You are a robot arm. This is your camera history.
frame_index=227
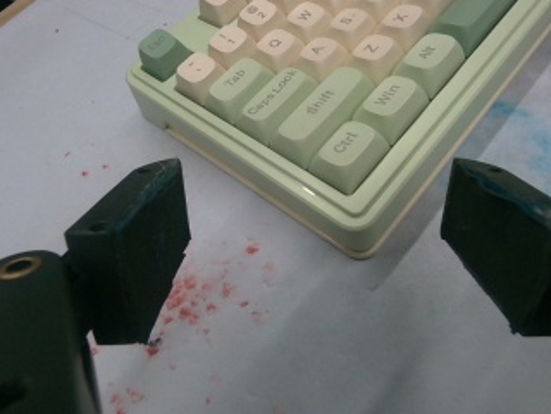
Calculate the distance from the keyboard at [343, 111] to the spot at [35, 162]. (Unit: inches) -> 7.1 in
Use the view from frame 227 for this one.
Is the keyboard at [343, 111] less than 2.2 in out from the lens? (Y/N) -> N
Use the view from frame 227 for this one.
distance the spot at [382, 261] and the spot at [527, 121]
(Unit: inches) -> 3.0 in
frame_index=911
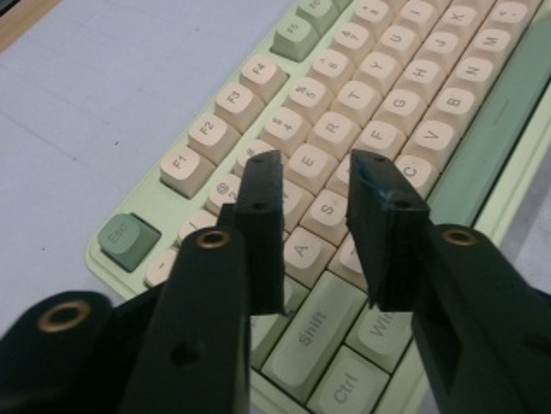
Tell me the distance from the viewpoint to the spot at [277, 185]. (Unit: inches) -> 3.6 in
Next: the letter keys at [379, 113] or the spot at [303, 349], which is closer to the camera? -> the spot at [303, 349]
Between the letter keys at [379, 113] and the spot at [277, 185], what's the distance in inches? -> 3.3 in
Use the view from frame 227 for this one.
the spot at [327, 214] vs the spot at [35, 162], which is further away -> the spot at [35, 162]
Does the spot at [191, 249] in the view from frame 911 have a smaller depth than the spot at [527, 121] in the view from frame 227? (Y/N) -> Y
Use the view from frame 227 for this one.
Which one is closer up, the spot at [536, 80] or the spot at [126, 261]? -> the spot at [126, 261]
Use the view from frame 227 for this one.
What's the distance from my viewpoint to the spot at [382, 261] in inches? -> 5.0 in
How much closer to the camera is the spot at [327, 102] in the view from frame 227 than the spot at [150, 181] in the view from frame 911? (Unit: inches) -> 1.6 in
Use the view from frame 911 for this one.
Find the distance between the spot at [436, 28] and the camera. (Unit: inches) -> 6.7 in
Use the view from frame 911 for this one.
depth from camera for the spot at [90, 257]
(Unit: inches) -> 6.3 in
